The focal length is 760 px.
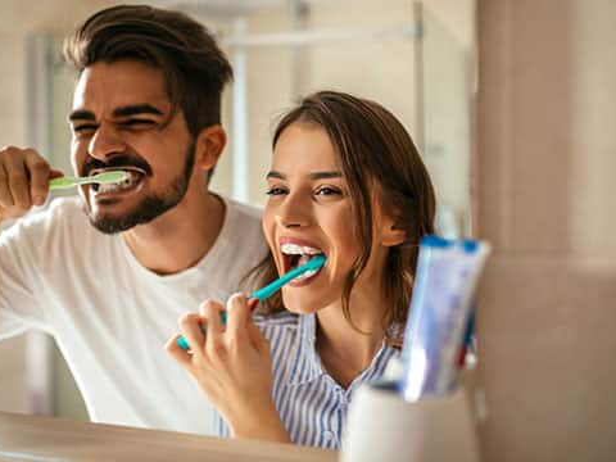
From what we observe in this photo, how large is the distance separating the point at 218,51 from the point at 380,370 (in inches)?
13.6

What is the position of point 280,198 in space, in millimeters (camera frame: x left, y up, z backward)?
(26, 30, -702)

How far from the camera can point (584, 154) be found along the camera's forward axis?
61 cm

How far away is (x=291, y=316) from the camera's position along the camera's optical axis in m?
0.71

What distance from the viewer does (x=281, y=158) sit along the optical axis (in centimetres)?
70

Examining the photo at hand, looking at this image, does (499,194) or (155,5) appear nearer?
(499,194)

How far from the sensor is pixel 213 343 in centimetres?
70

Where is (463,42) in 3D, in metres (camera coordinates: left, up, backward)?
(-0.13, 0.16, -0.64)

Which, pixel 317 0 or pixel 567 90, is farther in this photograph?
pixel 317 0

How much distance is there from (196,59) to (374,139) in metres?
0.21

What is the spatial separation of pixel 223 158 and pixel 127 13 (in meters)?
0.18

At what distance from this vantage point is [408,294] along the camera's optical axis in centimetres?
68

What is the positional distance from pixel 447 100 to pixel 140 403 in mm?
425

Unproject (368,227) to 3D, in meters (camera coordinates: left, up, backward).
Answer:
(-0.05, 0.00, -0.67)

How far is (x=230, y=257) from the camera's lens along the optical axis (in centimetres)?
75

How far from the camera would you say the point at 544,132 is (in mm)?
614

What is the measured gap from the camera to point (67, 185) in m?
0.81

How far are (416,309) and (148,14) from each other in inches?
16.6

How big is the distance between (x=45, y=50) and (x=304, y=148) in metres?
0.33

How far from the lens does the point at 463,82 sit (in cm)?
63
